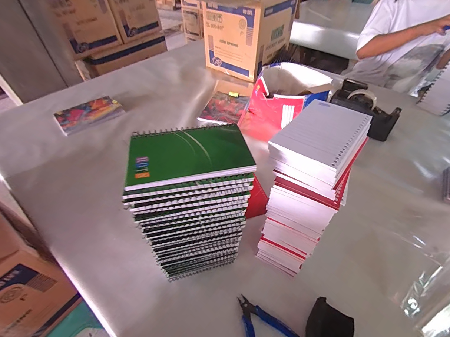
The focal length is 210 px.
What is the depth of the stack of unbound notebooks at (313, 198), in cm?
35.4
